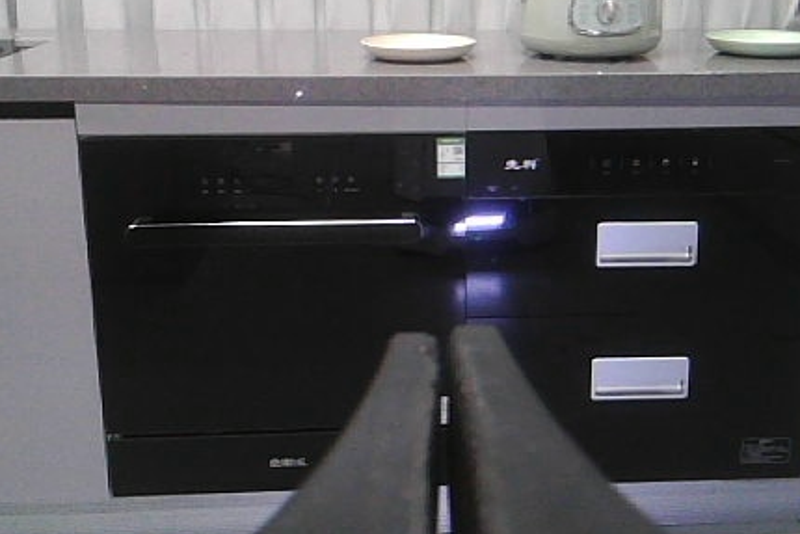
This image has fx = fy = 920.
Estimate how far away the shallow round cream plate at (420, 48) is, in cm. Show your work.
True span: about 17.2 cm
Edge pixels: (367, 48), (471, 48)
Span in pixels = 471 - 367 = 104 px
Depth = focal length * true span / span in pixels = 920 * 17.2 / 104 = 152.2 cm
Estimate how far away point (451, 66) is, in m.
1.49
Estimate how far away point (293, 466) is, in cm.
155.1
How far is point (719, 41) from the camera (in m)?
1.60
